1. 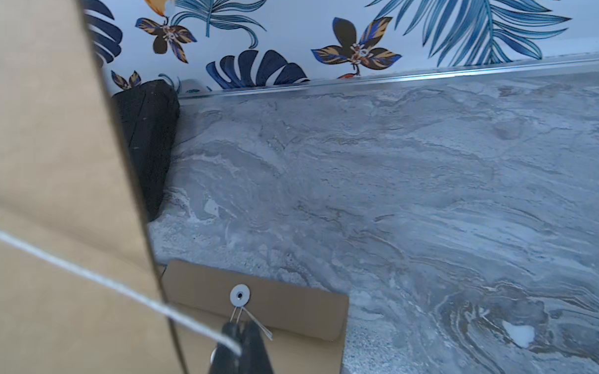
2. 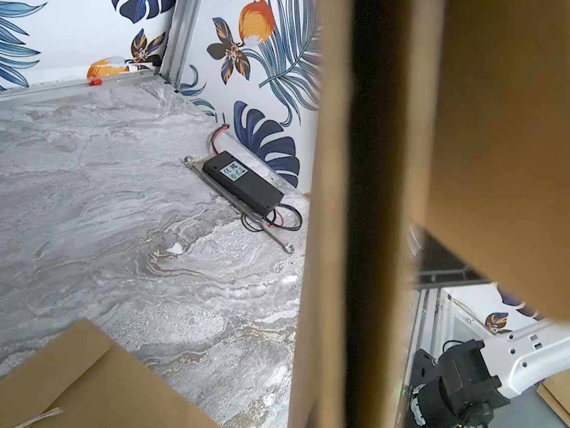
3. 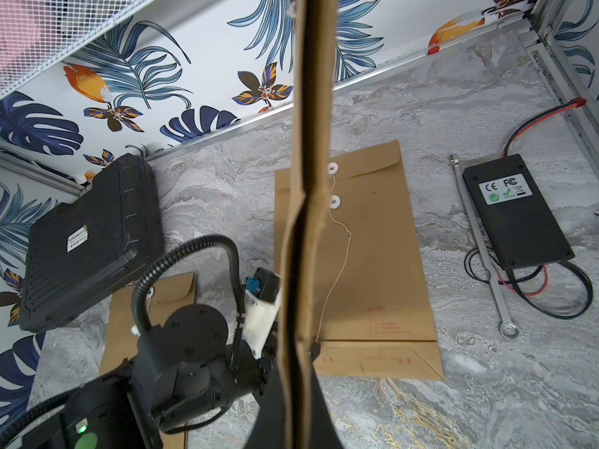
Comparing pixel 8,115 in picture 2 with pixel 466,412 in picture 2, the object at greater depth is pixel 8,115 in picture 2.
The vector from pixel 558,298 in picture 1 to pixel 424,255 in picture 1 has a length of ten centimetres.
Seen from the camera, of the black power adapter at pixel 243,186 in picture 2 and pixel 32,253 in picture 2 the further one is the black power adapter at pixel 243,186 in picture 2.
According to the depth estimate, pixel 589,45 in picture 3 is thirty-nine centimetres from the camera.
